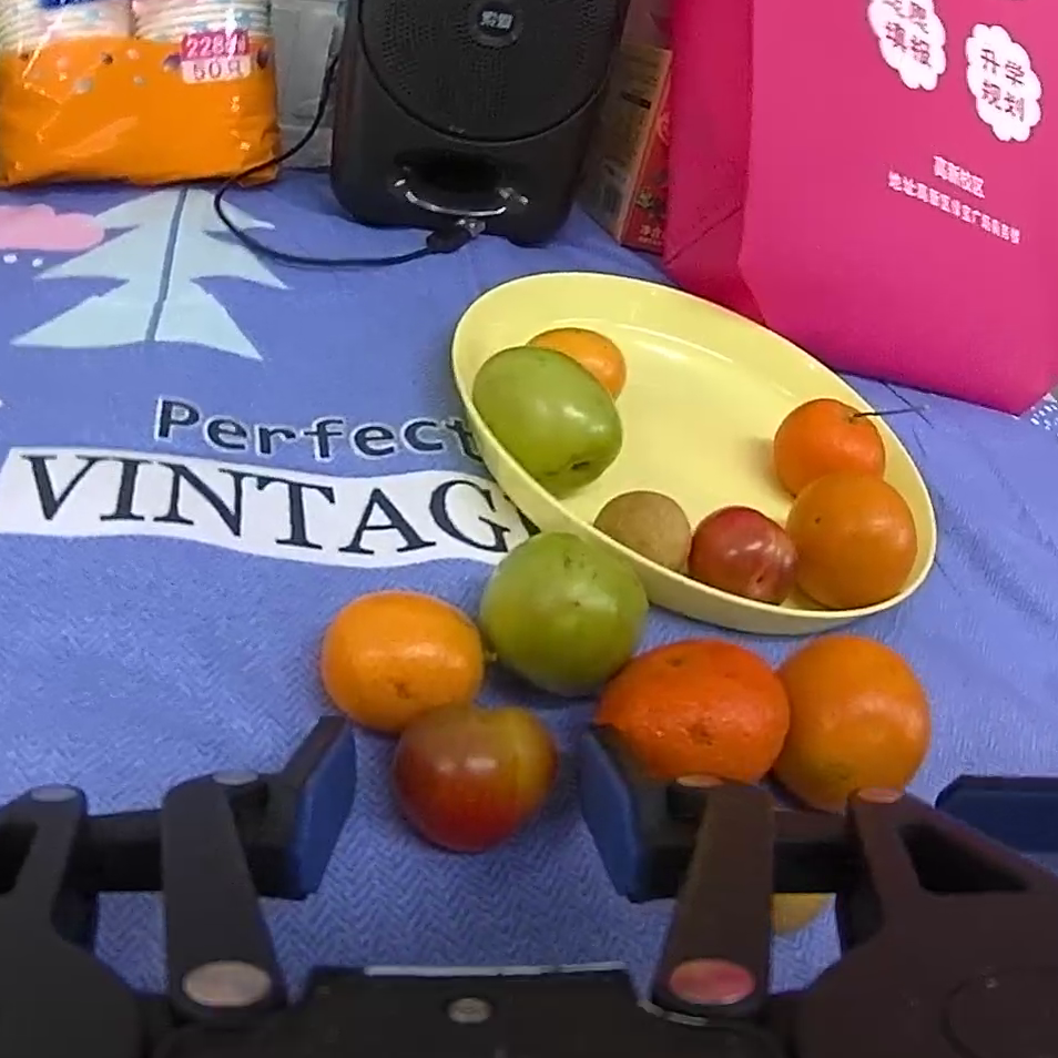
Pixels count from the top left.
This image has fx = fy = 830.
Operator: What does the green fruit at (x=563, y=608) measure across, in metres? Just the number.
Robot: 0.034
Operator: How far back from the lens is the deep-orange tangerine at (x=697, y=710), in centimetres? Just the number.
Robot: 16.0
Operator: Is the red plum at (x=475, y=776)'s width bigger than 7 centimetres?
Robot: nope
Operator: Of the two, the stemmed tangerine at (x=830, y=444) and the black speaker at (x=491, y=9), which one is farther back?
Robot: black speaker
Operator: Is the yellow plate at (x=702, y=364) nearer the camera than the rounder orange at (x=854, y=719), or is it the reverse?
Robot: rounder orange
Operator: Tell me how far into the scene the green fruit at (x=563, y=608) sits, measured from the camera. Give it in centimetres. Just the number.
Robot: 17.1
